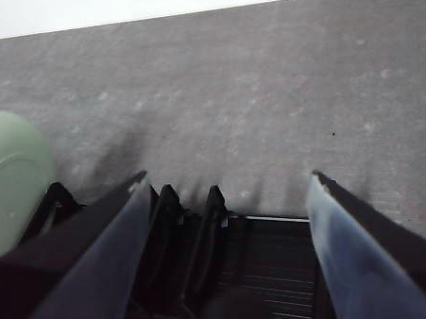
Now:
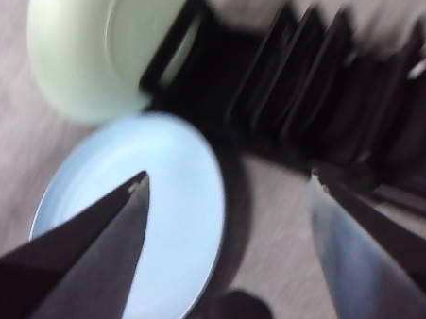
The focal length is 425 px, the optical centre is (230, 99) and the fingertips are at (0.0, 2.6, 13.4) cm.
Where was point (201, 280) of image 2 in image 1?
out of view
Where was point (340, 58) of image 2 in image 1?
[172, 220]
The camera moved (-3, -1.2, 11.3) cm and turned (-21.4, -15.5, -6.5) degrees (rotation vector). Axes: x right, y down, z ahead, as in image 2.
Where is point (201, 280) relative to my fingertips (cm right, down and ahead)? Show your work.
Same point in image 1: out of view, so can't triangulate
Estimated depth ≈ 31.9 cm
Right of the camera = (x − centre x) × depth / focal length = (201 − 230) × 31.9 / 425 = -2.2 cm
Down from the camera = (y − centre y) × depth / focal length = (280 − 99) × 31.9 / 425 = 13.6 cm
Offset = (right, down, depth) − fingertips = (-2.2, 13.6, 31.9) − (0.0, 2.6, 13.4) = (-2.2, 11.0, 18.5) cm
Would closing now pinch that exact spot? no
